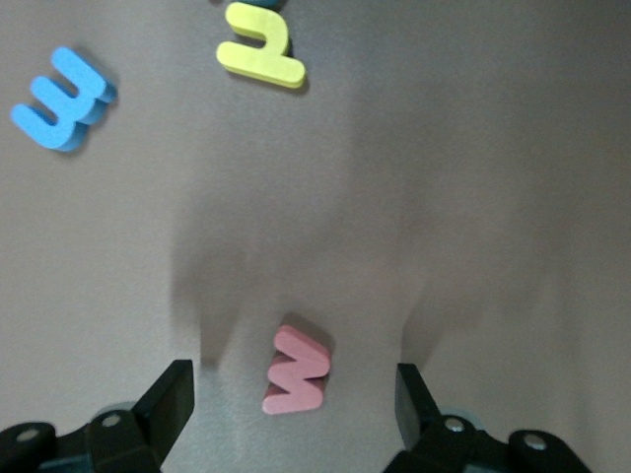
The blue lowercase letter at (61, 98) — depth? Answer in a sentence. In this image, the depth of the blue lowercase letter at (61, 98) is roughly 14.8 cm.
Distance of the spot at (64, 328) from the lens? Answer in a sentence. Judging by eye, the spot at (64, 328) is 16.5 cm from the camera.
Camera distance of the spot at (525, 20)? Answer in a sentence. Relative to the camera, the spot at (525, 20) sits at a depth of 14.1 cm.
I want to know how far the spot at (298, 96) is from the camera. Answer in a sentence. The estimated depth of the spot at (298, 96) from the camera is 14.9 cm.
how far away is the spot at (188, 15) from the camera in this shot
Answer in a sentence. In camera coordinates, the spot at (188, 15) has a depth of 14.8 cm.
